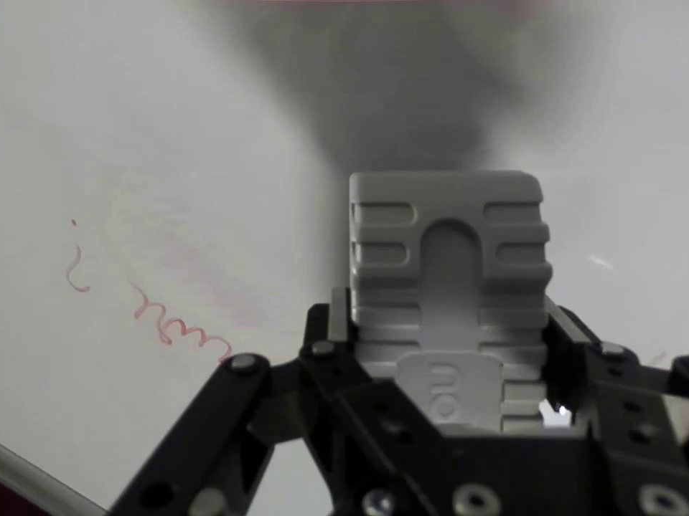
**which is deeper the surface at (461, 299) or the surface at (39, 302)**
surface at (39, 302)

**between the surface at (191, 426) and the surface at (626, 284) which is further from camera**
surface at (626, 284)

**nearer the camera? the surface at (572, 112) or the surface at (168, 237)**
surface at (572, 112)

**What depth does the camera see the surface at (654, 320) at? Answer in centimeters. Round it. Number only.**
23

